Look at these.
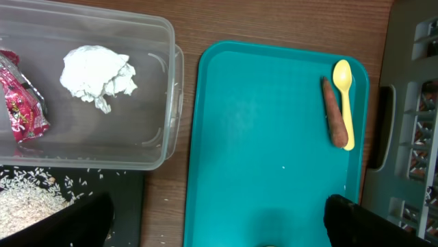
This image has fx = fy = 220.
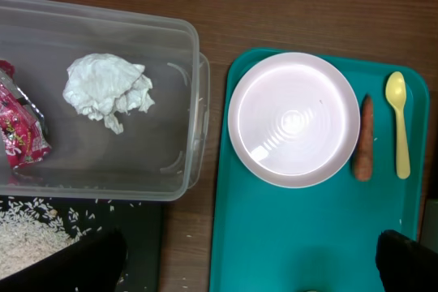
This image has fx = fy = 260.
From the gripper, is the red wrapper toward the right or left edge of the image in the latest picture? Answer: left
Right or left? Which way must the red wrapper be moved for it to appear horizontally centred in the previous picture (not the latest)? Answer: right
